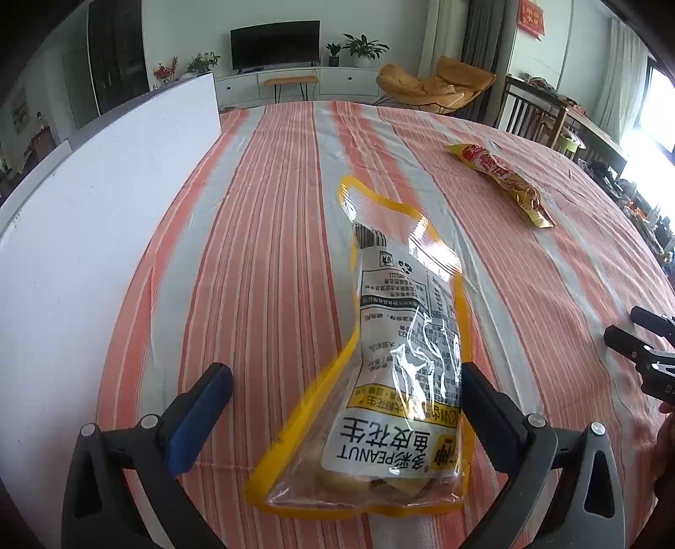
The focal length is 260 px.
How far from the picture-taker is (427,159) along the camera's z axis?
0.245 meters

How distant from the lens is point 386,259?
0.362 ft

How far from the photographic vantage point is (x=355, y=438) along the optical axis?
68 millimetres

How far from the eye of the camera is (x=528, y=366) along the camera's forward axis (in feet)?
0.371

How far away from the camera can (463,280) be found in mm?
147

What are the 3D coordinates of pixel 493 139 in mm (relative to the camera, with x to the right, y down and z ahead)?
(264, -261, 338)

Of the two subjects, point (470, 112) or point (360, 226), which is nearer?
point (360, 226)

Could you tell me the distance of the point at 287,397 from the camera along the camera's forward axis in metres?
0.104

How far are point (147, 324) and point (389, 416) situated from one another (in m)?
0.136

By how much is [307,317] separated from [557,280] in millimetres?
190

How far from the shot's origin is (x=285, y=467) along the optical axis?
65 millimetres

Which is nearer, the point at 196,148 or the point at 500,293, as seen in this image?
the point at 500,293

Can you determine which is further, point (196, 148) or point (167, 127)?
point (196, 148)

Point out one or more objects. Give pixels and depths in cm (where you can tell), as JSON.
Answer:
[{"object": "white board", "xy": [85, 236]}, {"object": "peanut bag", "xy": [397, 363], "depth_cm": 8.1}, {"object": "striped tablecloth", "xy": [270, 236], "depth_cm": 16.2}]

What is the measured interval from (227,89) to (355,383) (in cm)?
273.8

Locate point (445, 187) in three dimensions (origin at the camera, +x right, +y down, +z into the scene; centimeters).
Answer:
(9.6, -9.4, 21.1)

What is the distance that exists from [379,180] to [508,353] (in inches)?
6.62

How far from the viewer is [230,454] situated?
3.39 inches
